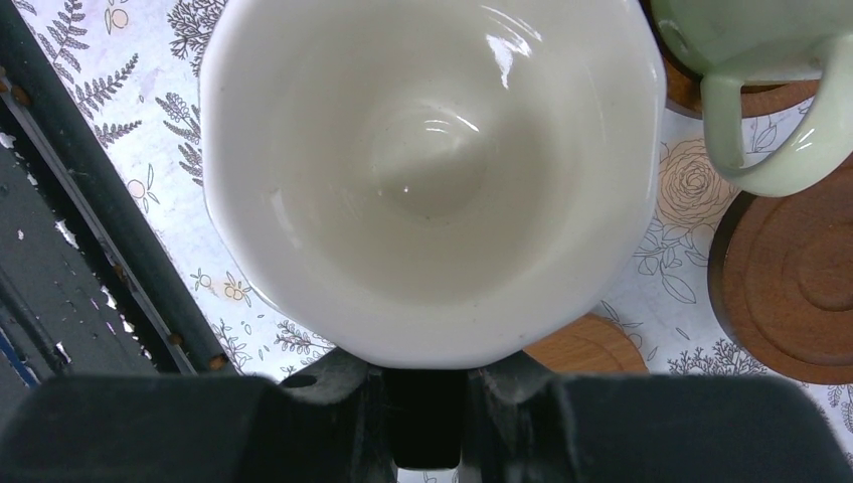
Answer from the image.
[INFO] remaining stroke from fingertips to the pale green mug (inches): 2
[INFO] the coaster at pixel (587, 347) separation from fingertips (inches): 4
[INFO] the pale green mug offset from gripper (L/R) (inches; positive means left): -4
